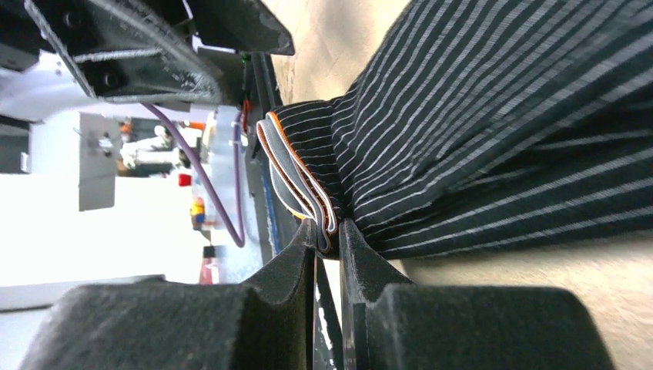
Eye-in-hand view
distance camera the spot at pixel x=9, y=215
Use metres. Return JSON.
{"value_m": 2.079}

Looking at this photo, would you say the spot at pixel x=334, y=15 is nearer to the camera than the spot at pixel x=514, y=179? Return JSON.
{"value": false}

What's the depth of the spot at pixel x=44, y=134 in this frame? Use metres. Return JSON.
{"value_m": 0.984}

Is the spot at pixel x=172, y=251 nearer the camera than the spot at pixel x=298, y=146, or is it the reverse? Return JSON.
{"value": "spot at pixel x=298, y=146"}

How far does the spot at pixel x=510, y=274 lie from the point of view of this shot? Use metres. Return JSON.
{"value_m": 0.098}

